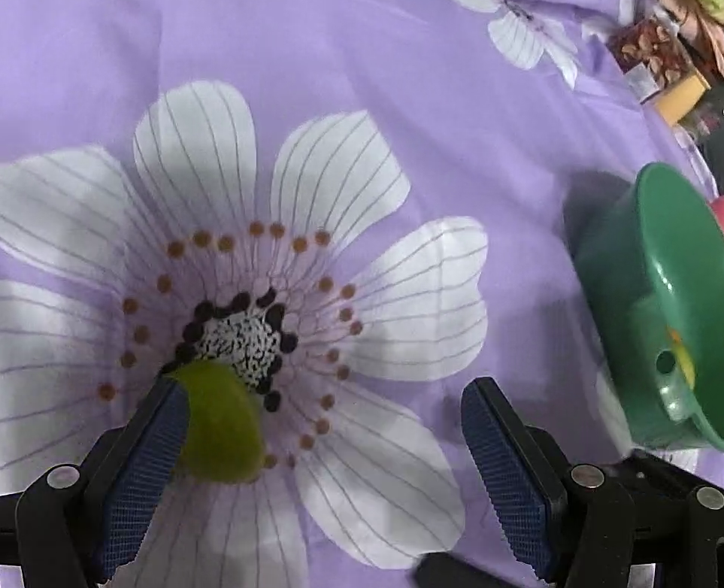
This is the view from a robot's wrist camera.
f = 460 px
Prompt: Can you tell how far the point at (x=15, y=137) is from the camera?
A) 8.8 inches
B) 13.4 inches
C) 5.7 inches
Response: C)

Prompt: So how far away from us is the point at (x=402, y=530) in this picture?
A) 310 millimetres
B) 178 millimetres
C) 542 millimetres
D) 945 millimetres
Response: B)

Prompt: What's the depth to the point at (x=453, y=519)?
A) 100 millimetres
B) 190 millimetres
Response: B)

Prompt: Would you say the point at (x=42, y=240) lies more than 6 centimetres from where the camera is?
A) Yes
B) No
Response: A)

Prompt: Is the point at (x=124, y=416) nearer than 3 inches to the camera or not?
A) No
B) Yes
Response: A)

